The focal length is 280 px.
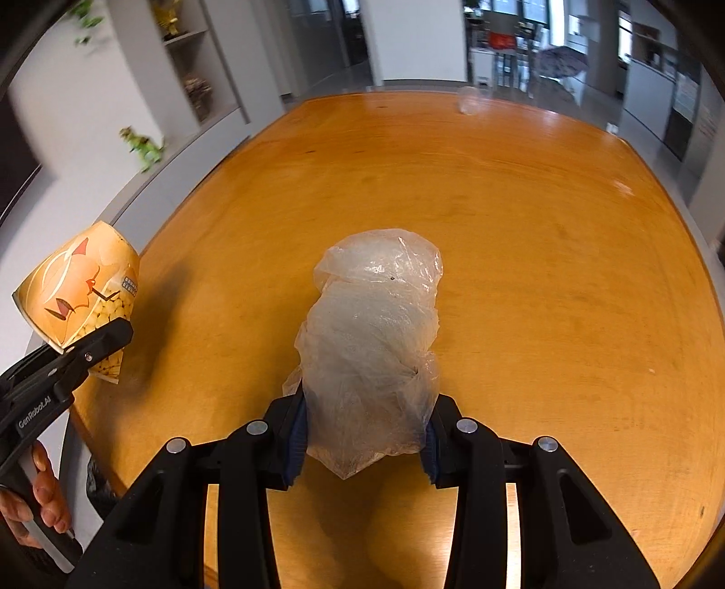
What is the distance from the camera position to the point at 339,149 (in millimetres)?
307

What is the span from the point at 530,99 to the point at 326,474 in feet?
9.457

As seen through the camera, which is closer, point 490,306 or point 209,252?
point 490,306

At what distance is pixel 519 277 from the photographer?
0.167m

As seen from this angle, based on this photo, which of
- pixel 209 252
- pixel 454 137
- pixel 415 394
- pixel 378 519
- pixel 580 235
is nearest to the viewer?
pixel 415 394

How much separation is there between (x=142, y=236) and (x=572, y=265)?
1.189 m

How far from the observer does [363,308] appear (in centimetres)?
8.5

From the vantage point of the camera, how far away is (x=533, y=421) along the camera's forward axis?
0.391 ft

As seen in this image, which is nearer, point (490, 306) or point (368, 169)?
point (490, 306)

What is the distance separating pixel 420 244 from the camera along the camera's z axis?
0.100 metres

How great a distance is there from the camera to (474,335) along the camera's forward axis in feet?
0.500

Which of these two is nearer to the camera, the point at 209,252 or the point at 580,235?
the point at 580,235

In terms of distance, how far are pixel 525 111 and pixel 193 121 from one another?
4.097 feet

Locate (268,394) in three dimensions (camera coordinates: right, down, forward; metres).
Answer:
(-0.056, 0.052, 0.154)

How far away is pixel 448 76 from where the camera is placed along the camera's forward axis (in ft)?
5.605

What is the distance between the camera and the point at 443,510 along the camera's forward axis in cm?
10.5

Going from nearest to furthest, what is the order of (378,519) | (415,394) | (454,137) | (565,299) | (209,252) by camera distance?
1. (415,394)
2. (378,519)
3. (565,299)
4. (209,252)
5. (454,137)

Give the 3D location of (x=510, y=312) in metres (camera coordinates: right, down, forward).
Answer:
(0.092, 0.003, 0.156)

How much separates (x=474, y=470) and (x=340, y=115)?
49.9 cm

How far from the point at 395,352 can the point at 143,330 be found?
0.814 ft

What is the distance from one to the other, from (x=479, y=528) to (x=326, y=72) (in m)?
3.702

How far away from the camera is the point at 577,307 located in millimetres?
147

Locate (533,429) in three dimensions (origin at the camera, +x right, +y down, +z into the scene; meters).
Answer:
(0.090, 0.065, 0.117)
